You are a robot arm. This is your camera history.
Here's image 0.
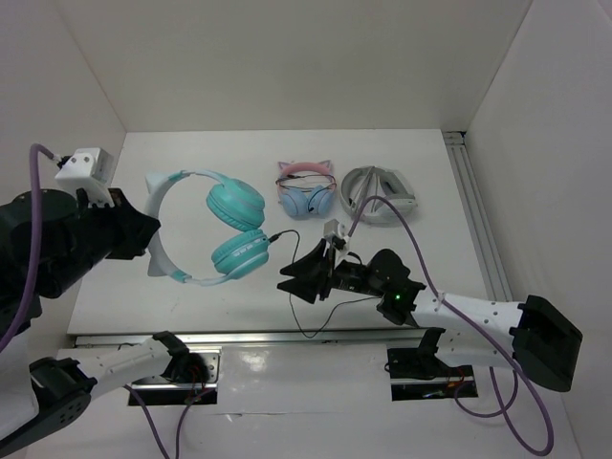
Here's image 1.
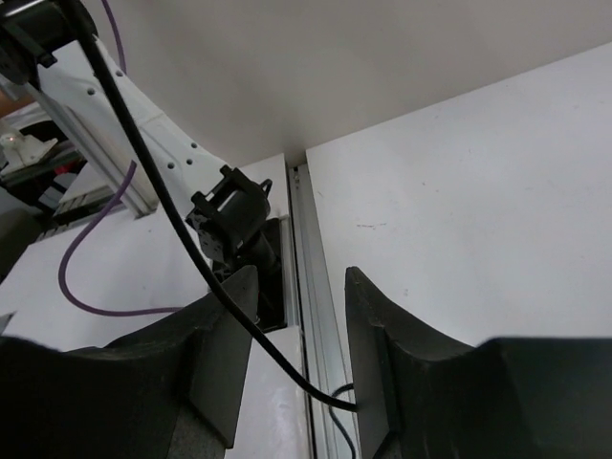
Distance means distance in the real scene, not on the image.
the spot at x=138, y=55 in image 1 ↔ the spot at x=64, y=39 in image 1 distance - 9.6 inches
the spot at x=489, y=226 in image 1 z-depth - 17.4 inches
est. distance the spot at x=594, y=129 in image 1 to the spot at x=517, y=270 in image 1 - 10.7 inches
